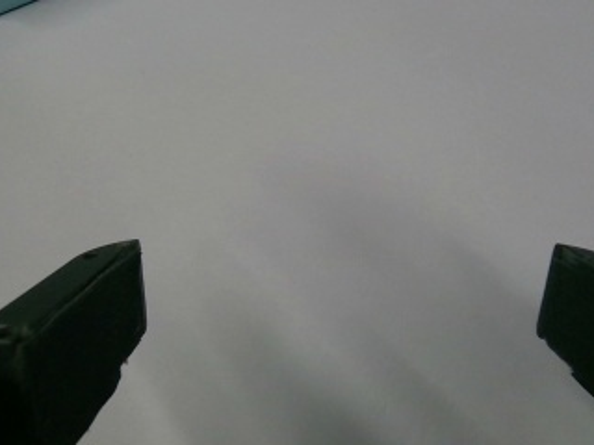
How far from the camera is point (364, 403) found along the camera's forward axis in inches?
5.10

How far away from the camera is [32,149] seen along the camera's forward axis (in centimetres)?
22.1

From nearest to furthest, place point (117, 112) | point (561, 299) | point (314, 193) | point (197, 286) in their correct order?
point (561, 299) < point (197, 286) < point (314, 193) < point (117, 112)

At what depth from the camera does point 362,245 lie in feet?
0.538

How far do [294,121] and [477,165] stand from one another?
9.3 centimetres

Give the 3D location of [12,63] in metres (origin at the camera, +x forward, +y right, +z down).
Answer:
(0.275, -0.195, -0.108)

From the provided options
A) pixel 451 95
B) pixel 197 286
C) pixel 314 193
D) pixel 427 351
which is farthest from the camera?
pixel 451 95

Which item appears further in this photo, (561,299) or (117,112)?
(117,112)

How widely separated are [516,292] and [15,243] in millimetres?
212

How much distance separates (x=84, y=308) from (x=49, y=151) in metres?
0.188

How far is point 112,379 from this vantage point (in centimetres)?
7.5

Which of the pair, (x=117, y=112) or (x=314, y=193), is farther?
(x=117, y=112)

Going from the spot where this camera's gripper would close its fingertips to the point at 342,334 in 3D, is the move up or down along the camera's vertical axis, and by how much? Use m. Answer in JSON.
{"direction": "down", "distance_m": 0.033}

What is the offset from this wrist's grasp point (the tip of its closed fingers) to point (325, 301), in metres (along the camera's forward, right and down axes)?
(0.039, 0.001, 0.023)

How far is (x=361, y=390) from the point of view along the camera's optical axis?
0.132 m

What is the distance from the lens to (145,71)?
25.3 cm

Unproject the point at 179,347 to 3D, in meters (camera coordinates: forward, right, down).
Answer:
(0.147, -0.043, 0.046)

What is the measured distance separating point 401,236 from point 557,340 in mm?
83

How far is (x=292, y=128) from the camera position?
0.684 ft

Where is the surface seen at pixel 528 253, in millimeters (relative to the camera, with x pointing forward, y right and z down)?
(155, 89, 12)

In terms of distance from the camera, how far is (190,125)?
218mm

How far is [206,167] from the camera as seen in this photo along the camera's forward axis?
0.651ft

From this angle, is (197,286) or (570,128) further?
(570,128)

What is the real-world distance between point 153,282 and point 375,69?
0.547 ft

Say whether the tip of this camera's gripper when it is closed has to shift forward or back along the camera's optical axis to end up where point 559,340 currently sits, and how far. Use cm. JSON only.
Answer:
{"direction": "back", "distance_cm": 2.8}

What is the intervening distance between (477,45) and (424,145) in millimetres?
92

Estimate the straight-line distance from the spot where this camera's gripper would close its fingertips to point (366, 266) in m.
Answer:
0.051
